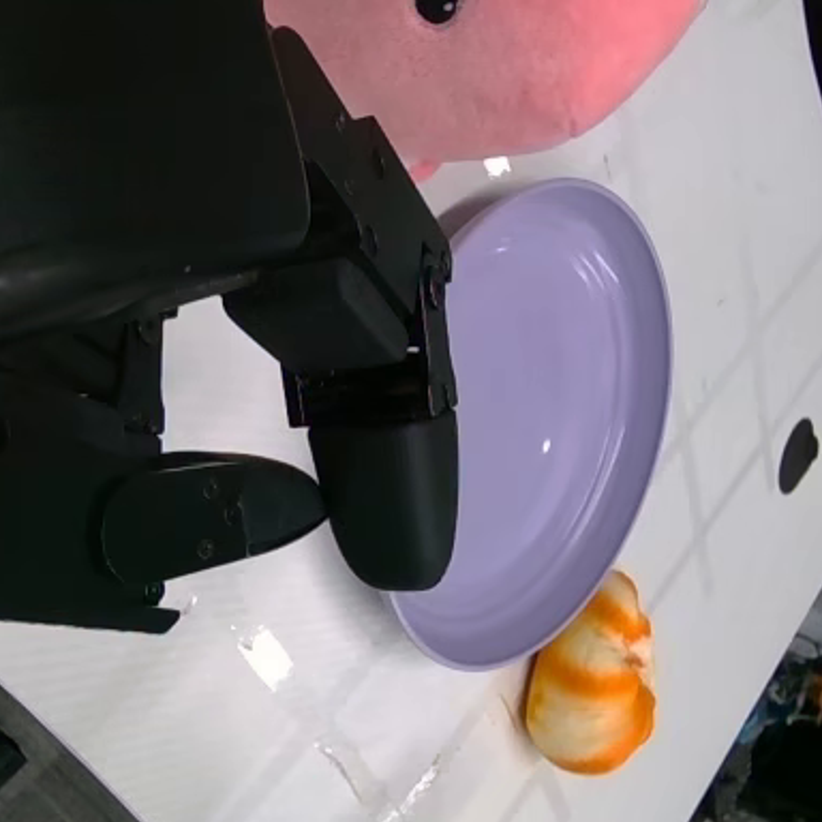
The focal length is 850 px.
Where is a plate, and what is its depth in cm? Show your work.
Position in the image: (557, 298)
Endpoints: (500, 664), (585, 182)
Span in pixels = sqrt((585 - 500)^2 + (664 - 182)^2) = 489 px
Physical span: about 20.2 cm
Distance from the camera = focal length * physical span / span in pixels = 850 * 20.2 / 489 = 35.1 cm
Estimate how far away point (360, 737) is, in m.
0.361
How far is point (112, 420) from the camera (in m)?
0.105
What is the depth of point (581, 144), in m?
0.363
